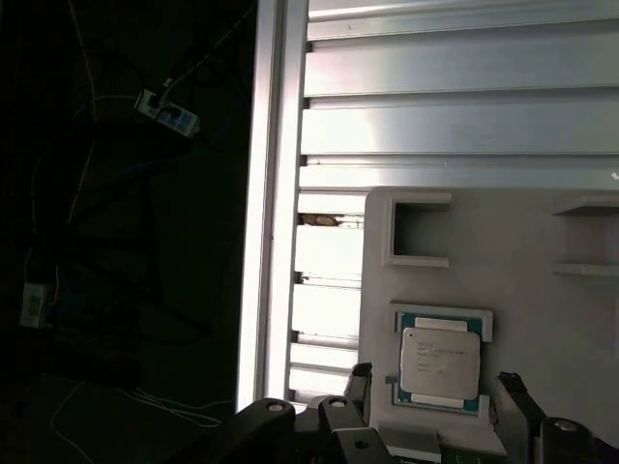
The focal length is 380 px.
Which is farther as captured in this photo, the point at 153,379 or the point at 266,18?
the point at 153,379

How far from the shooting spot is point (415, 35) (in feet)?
0.799

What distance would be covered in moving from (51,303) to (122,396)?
0.395 m

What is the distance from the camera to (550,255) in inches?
8.48

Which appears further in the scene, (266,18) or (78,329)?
(78,329)

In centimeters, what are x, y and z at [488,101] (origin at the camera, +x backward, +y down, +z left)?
(-23.2, -8.4, -11.0)

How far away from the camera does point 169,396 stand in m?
1.144

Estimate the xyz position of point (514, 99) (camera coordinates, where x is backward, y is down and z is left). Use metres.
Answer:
(-0.228, -0.084, -0.124)

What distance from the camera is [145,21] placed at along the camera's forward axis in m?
1.191

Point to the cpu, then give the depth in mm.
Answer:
[441,362], 218 mm

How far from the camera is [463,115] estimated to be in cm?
23.5

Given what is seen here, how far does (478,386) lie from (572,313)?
66 mm

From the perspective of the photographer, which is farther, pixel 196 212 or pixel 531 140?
pixel 196 212

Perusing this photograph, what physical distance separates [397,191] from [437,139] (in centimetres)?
4.1

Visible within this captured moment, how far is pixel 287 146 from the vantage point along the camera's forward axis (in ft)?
0.859

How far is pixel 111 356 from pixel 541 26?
1.323 m

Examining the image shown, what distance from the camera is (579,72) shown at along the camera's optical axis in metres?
0.219

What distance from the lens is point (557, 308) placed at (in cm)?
21.3
